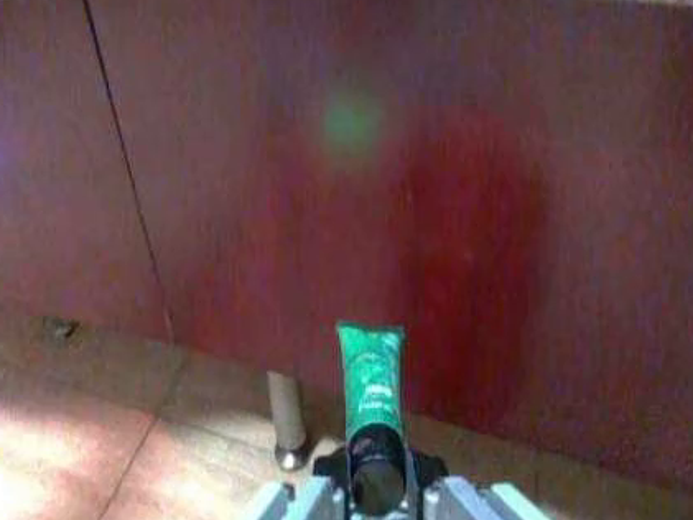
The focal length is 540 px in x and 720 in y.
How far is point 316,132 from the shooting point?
19.48 inches

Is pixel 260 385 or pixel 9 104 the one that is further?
pixel 260 385

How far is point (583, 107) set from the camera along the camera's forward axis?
41.4 cm

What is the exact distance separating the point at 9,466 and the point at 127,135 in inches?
20.69

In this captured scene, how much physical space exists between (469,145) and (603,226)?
0.124 metres

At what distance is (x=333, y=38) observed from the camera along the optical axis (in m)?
0.450

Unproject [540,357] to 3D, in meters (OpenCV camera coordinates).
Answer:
(0.196, 0.075, 0.537)

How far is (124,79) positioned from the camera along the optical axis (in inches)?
20.91

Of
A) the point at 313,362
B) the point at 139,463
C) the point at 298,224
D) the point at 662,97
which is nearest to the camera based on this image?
the point at 662,97

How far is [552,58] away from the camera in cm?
40.4

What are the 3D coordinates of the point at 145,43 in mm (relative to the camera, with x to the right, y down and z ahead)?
(-185, -149, 506)

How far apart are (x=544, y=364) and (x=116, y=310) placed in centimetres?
52.9

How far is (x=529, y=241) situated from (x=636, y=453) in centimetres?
23.4

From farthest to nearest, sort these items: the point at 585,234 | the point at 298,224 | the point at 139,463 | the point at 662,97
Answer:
the point at 139,463
the point at 298,224
the point at 585,234
the point at 662,97

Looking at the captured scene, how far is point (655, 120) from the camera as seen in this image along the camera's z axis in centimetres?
40.3

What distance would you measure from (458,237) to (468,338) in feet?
0.310

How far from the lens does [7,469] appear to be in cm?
82.5

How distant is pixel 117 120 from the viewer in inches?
21.95

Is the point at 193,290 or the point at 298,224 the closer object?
the point at 298,224

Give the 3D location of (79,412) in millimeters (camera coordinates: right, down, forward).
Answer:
(-447, 192, 893)

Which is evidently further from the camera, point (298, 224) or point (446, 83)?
point (298, 224)

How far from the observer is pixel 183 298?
0.657 meters

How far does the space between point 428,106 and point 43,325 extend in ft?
2.890
